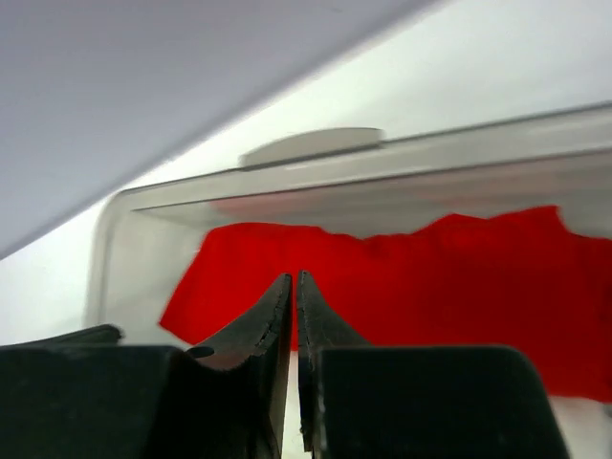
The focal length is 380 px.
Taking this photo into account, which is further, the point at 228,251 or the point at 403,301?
the point at 228,251

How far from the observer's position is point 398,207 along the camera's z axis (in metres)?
0.233

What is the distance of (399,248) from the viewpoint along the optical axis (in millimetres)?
199

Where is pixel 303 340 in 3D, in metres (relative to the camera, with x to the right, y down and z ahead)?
(-0.001, 0.024, 0.083)

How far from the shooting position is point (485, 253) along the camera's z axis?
17.7 cm

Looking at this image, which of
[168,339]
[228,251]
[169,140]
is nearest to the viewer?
[228,251]

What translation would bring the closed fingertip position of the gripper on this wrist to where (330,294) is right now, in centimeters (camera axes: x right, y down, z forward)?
(1.8, 1.6, 6.8)

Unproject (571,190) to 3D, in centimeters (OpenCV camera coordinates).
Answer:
(13.4, -2.1, 19.0)

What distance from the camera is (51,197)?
0.508 m

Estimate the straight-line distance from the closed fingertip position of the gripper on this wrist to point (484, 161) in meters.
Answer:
0.092

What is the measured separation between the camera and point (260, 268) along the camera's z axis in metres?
0.250

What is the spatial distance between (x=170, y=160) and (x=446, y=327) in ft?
1.171

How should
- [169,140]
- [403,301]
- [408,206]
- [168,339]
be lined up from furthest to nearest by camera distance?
[169,140] > [168,339] > [408,206] > [403,301]

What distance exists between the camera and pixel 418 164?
0.557 ft

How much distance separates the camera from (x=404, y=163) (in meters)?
0.173

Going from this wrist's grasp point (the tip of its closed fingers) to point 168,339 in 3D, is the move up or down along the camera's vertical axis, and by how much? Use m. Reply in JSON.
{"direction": "down", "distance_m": 0.077}

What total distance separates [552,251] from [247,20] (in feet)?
0.803

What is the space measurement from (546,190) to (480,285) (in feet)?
0.215

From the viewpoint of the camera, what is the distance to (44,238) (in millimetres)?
590

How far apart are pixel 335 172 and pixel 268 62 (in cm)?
17.1

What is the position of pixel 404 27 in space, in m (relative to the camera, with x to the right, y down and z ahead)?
(0.074, -0.156, 0.286)

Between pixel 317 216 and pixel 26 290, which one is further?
pixel 26 290

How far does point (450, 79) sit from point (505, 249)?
5.58 inches

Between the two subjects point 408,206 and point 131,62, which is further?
point 131,62

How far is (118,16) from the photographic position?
0.826ft

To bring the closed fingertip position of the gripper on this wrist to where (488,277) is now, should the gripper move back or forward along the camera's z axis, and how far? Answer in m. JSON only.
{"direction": "forward", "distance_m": 0.025}

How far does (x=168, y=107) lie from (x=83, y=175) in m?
0.185
